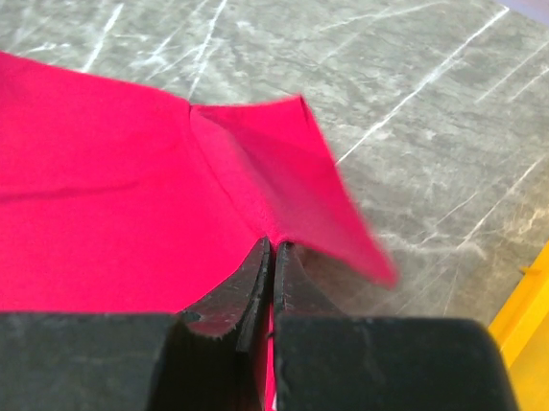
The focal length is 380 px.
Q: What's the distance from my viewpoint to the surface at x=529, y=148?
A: 11.8 inches from the camera.
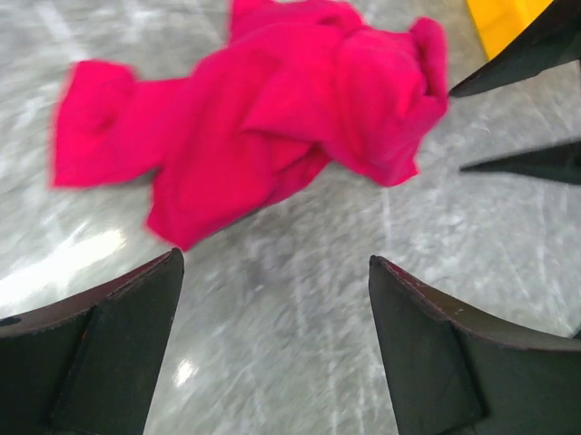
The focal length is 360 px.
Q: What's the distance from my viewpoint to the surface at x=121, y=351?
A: 3.8 inches from the camera.
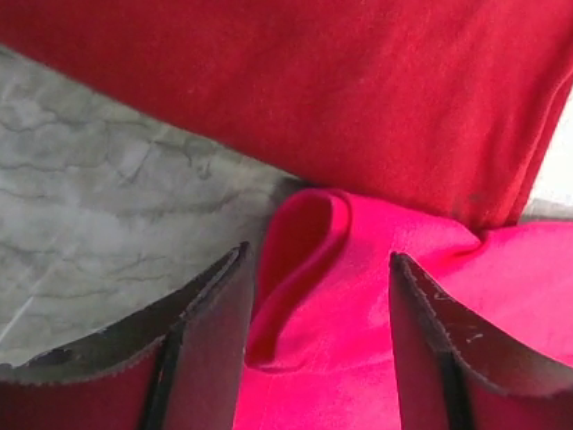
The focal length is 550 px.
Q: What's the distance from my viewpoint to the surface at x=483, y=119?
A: 7.4 inches from the camera.
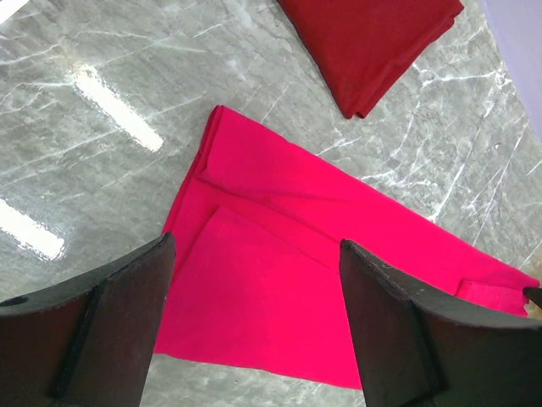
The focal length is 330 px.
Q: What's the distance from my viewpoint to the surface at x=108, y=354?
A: 3.6 inches from the camera.
